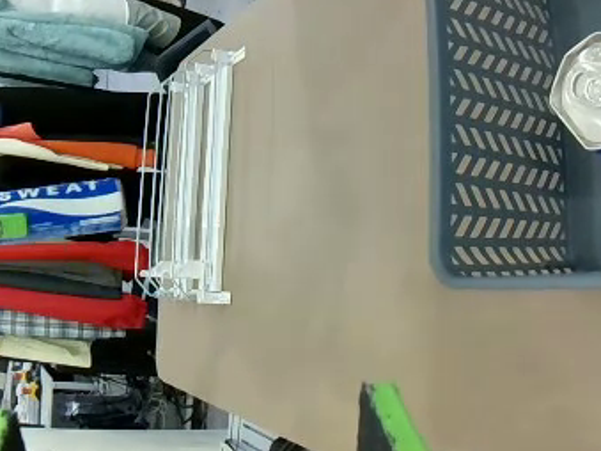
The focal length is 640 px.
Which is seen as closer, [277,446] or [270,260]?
[270,260]

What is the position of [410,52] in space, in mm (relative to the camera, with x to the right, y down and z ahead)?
(108, -163, 593)

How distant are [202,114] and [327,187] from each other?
1.337 feet

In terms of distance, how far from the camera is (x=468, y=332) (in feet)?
1.65

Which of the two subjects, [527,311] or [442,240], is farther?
[527,311]

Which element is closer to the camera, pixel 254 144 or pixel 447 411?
pixel 447 411

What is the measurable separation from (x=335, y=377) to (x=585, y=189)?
33.7 centimetres

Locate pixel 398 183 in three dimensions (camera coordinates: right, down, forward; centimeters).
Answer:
(9.2, -3.8, 59.8)

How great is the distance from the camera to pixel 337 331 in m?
0.66

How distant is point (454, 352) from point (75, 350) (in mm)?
1446

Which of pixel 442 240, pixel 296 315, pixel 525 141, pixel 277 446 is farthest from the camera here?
pixel 277 446

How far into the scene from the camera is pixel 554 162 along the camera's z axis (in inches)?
16.97

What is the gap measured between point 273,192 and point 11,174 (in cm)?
125.1

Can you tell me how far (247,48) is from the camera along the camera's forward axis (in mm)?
917

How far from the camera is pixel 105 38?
6.793 feet

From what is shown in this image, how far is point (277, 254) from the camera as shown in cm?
78.3

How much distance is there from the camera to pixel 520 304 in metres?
0.46

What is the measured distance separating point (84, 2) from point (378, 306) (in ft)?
5.96

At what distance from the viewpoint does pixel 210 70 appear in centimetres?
101.5

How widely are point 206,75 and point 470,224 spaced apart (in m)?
0.74

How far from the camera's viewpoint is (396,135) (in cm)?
60.6

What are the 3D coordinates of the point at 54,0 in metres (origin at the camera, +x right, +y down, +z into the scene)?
(-0.815, -0.755, 1.949)

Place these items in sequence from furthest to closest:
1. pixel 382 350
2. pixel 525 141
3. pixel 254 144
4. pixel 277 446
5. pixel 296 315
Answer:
pixel 277 446 → pixel 254 144 → pixel 296 315 → pixel 382 350 → pixel 525 141
